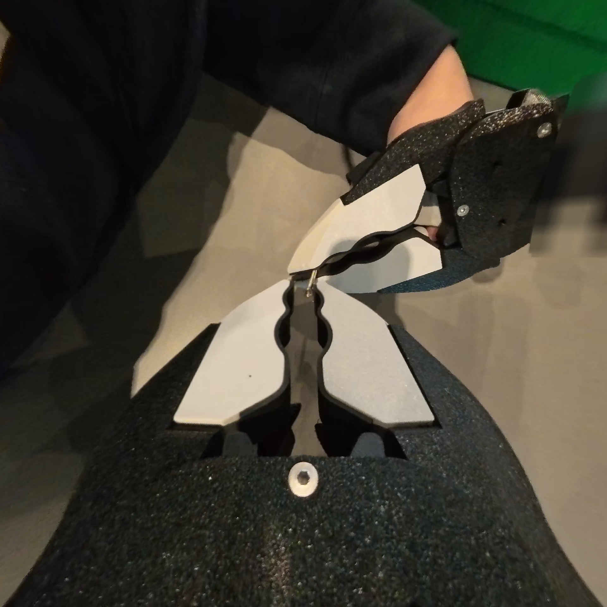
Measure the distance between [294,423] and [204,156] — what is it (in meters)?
0.233

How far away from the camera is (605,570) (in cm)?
19.3

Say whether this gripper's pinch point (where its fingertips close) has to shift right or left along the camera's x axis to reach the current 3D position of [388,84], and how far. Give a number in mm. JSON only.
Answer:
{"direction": "right", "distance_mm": 58}

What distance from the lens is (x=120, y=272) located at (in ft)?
0.655

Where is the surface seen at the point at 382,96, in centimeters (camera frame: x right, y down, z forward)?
(5.5, -14.5, 17.8)

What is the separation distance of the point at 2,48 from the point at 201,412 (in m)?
0.134

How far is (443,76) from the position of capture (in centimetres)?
15.9

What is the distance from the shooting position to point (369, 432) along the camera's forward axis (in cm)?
6.3

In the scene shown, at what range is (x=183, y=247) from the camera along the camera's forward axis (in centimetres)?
20.6

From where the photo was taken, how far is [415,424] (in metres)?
0.062

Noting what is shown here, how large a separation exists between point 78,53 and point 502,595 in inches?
7.72

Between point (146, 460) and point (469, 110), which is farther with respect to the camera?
point (469, 110)

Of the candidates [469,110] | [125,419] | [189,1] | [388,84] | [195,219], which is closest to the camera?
[125,419]

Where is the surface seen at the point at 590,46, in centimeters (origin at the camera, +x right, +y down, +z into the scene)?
(22.5, -20.1, 19.9)

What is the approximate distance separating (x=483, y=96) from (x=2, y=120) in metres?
0.349

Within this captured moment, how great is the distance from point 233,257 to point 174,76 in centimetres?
11.4

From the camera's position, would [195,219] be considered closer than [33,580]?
No

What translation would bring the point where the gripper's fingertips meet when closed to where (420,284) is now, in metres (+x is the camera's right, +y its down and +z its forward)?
(0.075, -0.002, 0.021)

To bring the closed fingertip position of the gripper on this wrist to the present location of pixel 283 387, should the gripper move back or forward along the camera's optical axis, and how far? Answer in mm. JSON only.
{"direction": "back", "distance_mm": 72}

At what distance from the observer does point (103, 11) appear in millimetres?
106

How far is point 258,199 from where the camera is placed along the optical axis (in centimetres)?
21.6

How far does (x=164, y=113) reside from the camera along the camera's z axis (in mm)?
163

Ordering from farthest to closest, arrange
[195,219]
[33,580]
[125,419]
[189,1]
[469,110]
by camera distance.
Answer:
[195,219] → [189,1] → [469,110] → [125,419] → [33,580]

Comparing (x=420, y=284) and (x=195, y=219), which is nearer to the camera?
(x=420, y=284)

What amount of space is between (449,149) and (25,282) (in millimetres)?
206

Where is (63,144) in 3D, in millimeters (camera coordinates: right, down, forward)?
(-99, -66, 105)

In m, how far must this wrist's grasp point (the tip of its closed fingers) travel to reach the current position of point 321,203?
0.110
